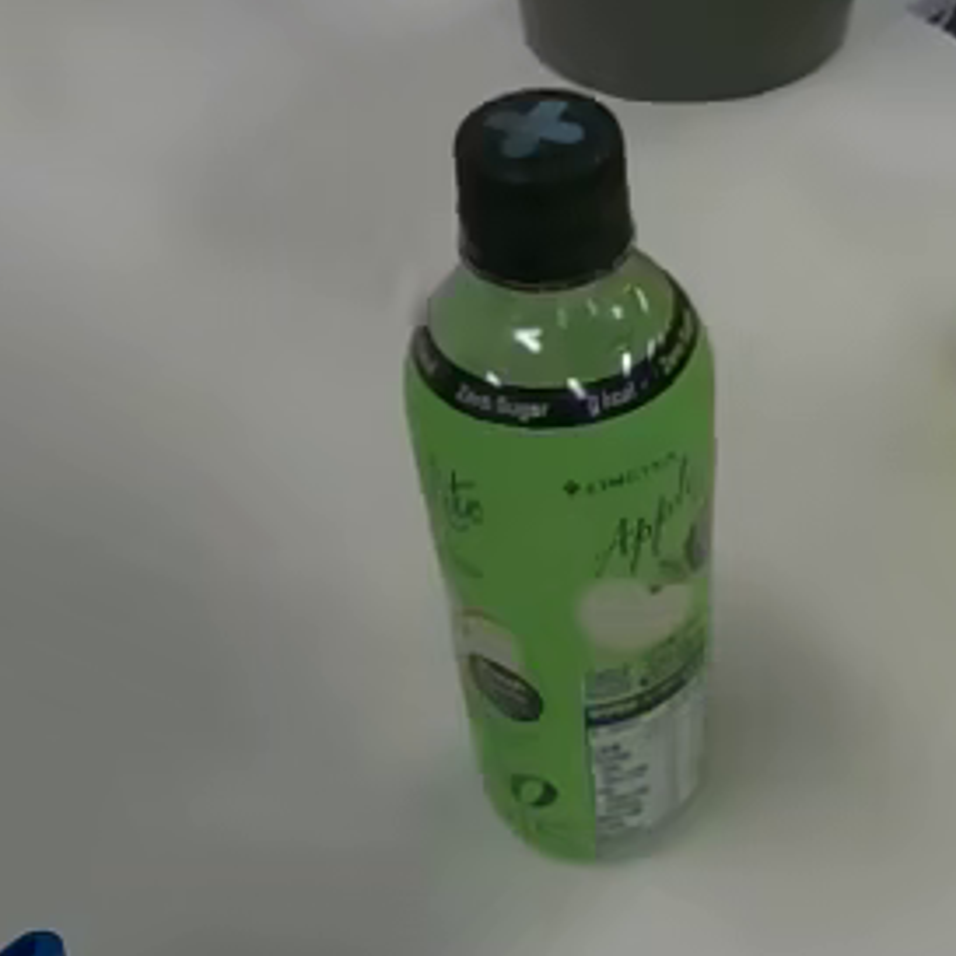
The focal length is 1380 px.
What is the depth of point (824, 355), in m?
0.503
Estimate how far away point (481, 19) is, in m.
0.674
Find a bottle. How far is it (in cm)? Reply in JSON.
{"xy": [558, 421], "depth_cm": 25.3}
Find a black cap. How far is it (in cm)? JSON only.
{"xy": [534, 187], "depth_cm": 23.0}
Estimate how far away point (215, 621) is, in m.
0.436
